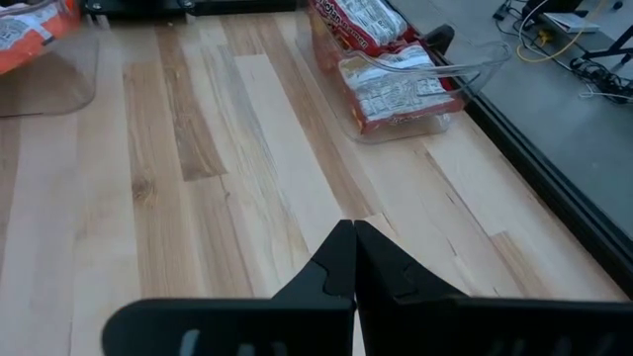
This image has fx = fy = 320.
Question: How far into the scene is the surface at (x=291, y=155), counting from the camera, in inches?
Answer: 13.7 in

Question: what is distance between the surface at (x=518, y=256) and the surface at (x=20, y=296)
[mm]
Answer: 420 mm

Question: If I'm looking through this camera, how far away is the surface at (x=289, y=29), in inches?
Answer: 19.4 in

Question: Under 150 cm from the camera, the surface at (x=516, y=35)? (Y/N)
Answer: N

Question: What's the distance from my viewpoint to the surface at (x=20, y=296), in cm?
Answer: 22.8 cm

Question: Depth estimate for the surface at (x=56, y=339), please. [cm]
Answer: 21.7 cm

